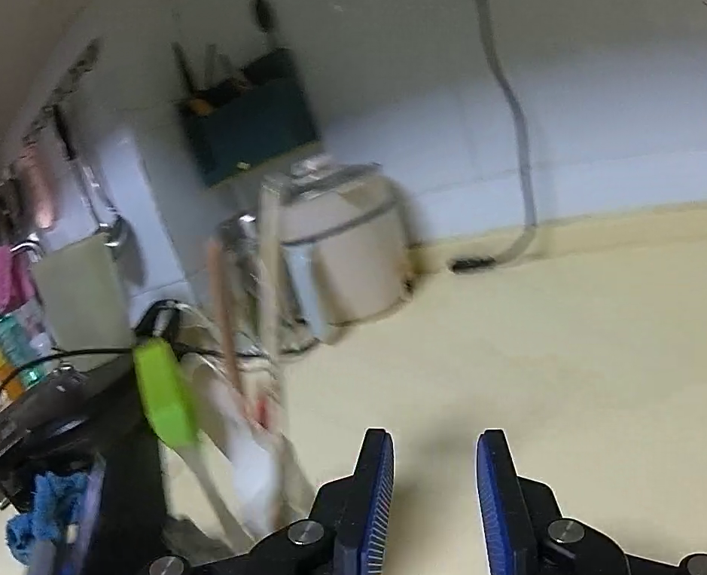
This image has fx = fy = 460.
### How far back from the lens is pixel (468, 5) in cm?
51.9 centimeters

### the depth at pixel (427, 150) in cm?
63.9 centimeters

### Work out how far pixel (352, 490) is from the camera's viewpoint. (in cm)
8.9 centimeters

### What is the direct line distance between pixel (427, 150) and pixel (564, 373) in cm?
39.7 centimeters

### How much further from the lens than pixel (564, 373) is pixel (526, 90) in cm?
18.0 centimeters

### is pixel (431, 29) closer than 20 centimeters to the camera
No

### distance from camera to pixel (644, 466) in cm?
23.1 centimeters

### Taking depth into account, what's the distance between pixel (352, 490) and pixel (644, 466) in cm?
23.7 centimeters

